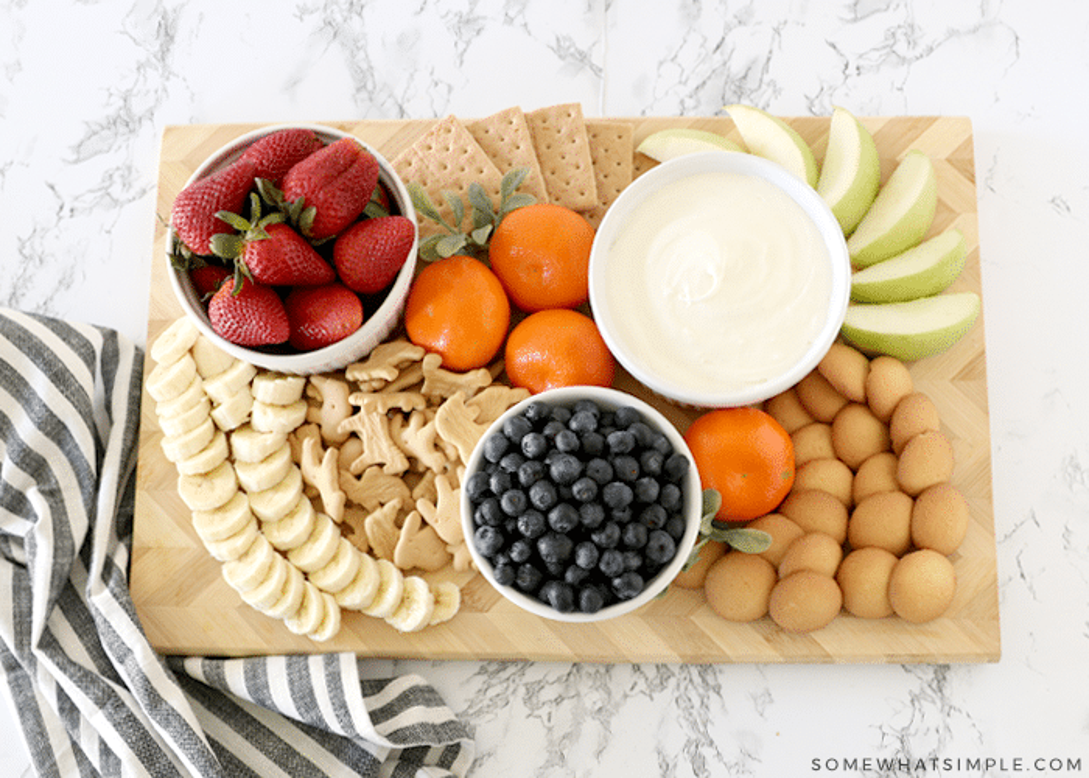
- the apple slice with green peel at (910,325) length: 7.8 centimetres.
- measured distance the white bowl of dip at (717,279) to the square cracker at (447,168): 18.7 centimetres.
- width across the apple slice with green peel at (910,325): 3.2 centimetres.
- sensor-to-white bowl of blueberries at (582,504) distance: 70.4 centimetres.
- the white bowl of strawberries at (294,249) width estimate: 13.4 centimetres.
